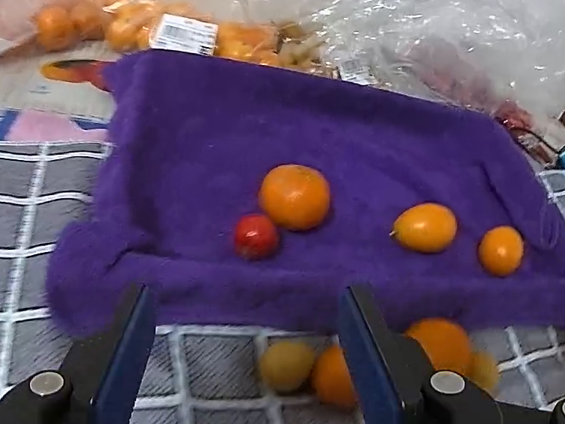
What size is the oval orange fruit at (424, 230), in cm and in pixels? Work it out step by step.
True size ~ 3.1 cm
Edge pixels: (424, 203), (424, 253)
Size in pixels = 253 - 203 = 50 px
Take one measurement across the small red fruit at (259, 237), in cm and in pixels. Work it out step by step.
True size ~ 2.5 cm
Edge pixels: (233, 237), (279, 237)
Size in pixels = 279 - 233 = 46 px
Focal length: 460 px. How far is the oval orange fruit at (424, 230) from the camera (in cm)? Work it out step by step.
Distance = focal length * true size / size in pixels = 460 * 3.1 / 50 = 28.5 cm
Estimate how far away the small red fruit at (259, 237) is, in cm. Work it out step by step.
Distance = focal length * true size / size in pixels = 460 * 2.5 / 46 = 25.0 cm
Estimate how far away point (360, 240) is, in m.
0.281
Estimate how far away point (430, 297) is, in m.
0.221
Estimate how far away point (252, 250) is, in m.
0.241
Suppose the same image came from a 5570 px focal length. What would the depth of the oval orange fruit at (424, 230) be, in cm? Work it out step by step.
Distance = focal length * true size / size in pixels = 5570 * 3.1 / 50 = 345.3 cm
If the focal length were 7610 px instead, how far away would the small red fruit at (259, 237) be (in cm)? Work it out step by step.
Distance = focal length * true size / size in pixels = 7610 * 2.5 / 46 = 413.6 cm
